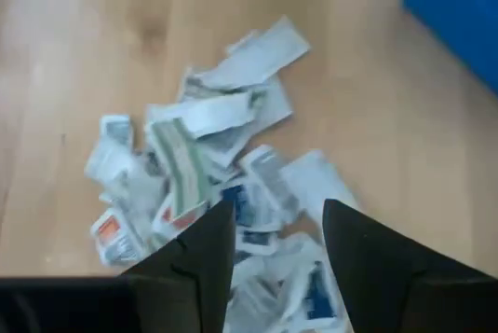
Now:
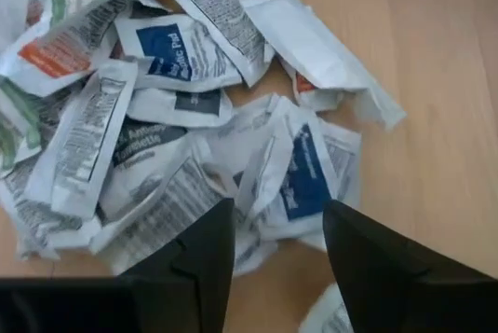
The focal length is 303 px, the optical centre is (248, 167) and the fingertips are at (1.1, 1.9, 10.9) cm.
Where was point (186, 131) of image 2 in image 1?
[250, 255]
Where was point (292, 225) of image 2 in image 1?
[310, 321]
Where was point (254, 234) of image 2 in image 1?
[284, 326]
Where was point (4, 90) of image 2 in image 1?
[155, 236]
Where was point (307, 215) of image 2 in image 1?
[320, 317]
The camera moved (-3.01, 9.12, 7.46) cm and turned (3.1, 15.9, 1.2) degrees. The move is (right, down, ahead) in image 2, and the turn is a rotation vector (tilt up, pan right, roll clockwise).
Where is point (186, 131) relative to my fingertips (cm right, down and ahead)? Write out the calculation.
Same point in image 1: (250, 255)
Lens distortion: small
With the camera's turn undone = (250, 255) rotated by (-3.1, -15.9, -1.2) degrees = (165, 278)
Disparity in y = 278 - 131 = 147 px
Pixels from centre = 278 - 167 = 111 px
Depth = (focal length * move down - pixels from centre * move ahead) / disparity = (303 * 9.12 - 111 * 7.46) / 147 = (2763.36 - 828.06) / 147 = 1935.3 / 147 = 13.2 cm
Right of the camera = (x - centre x) * depth / focal length = (186 - 248) * 13.2 / 303 = -2.7 cm
Down from the camera = (y - centre y) * depth / focal length = (131 - 167) * 13.2 / 303 = -1.6 cm
Offset = (right, down, depth) - fingertips = (-2.7, -1.6, 13.2) - (1.1, 1.9, 10.9) = (-3.8, -3.5, 2.3) cm
Between the fingers? no
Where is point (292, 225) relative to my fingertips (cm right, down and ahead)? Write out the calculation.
Same point in image 1: (310, 321)
Lens distortion: small
With the camera's turn undone = (310, 321) rotated by (-3.1, -15.9, -1.2) degrees = (229, 339)
Disparity in y = 339 - 225 = 114 px
Pixels from centre = 339 - 167 = 172 px
Depth = (focal length * move down - pixels from centre * move ahead) / disparity = (303 * 9.12 - 172 * 7.46) / 114 = (2763.36 - 1283.12) / 114 = 1480.24 / 114 = 13.0 cm
Right of the camera = (x - centre x) * depth / focal length = (292 - 248) * 13.0 / 303 = 1.9 cm
Down from the camera = (y - centre y) * depth / focal length = (225 - 167) * 13.0 / 303 = 2.5 cm
Offset = (right, down, depth) - fingertips = (1.9, 2.5, 13.0) - (1.1, 1.9, 10.9) = (0.8, 0.6, 2.1) cm
Between the fingers? no
